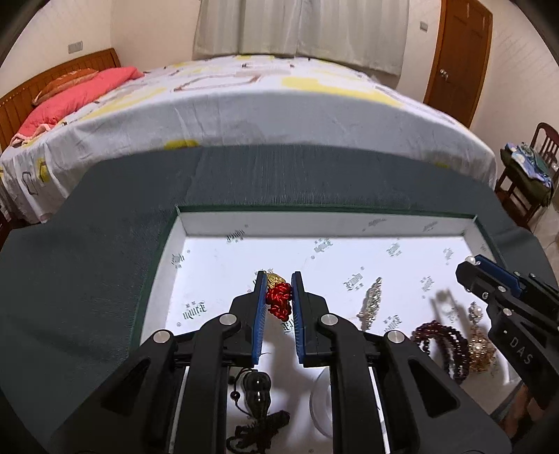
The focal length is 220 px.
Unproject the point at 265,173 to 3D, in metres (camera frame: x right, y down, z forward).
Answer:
(-0.019, -0.073, 0.292)

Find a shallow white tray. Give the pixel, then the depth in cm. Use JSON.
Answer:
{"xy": [325, 225], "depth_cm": 18.5}

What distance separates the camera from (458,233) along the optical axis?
201 millimetres

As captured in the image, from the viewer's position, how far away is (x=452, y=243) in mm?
195

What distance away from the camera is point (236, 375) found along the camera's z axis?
11.0cm

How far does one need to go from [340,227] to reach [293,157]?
0.179m

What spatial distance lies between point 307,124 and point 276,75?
0.264 metres

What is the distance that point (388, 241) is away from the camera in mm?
193

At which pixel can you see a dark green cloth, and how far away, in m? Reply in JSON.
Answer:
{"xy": [105, 217], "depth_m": 0.200}

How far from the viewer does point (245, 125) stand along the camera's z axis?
0.354 m

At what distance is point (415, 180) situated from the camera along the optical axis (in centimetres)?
30.9

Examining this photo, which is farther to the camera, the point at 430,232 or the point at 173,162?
the point at 173,162

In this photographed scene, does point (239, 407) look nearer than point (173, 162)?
Yes

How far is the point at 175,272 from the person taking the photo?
159 millimetres

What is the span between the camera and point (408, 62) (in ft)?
3.994

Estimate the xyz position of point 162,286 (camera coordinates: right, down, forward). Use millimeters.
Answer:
(-85, 44, 136)

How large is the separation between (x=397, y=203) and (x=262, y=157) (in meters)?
0.208

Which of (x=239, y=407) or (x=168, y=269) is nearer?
(x=239, y=407)

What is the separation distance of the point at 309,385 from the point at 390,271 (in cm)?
11.8
